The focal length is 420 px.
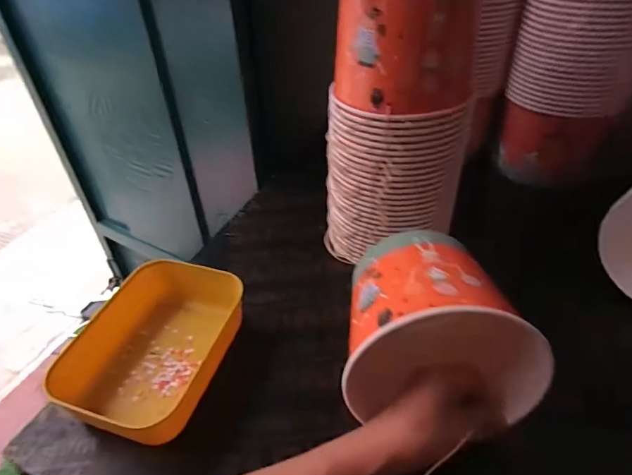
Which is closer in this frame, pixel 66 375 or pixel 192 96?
pixel 66 375

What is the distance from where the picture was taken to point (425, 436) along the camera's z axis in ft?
1.075

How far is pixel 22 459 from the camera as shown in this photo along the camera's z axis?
38.5cm

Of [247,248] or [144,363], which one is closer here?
[144,363]

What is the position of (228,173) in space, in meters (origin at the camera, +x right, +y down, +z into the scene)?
(-0.202, -0.146, 0.965)

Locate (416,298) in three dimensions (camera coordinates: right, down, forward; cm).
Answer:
(7.8, 4.8, 32.8)

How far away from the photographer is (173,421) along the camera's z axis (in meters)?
0.377

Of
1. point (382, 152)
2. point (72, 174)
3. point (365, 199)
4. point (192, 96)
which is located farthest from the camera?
point (72, 174)

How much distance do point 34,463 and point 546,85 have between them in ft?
2.552

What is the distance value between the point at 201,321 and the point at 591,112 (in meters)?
0.613

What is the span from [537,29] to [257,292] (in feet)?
1.750

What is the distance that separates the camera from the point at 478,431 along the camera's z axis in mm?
348

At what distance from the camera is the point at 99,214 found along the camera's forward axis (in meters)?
1.293

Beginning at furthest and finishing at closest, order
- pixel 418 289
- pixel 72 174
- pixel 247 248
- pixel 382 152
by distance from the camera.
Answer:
pixel 72 174
pixel 247 248
pixel 382 152
pixel 418 289

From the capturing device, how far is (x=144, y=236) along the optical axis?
1.267m

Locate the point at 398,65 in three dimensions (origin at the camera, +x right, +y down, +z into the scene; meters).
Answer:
(0.078, -0.164, 0.402)

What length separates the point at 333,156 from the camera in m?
0.505

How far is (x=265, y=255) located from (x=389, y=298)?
0.285m

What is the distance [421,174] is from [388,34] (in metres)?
0.158

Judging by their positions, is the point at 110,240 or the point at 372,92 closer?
the point at 372,92

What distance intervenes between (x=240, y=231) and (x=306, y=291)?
0.522 feet

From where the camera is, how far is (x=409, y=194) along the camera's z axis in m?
0.490

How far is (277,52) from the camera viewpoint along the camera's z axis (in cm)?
65.9
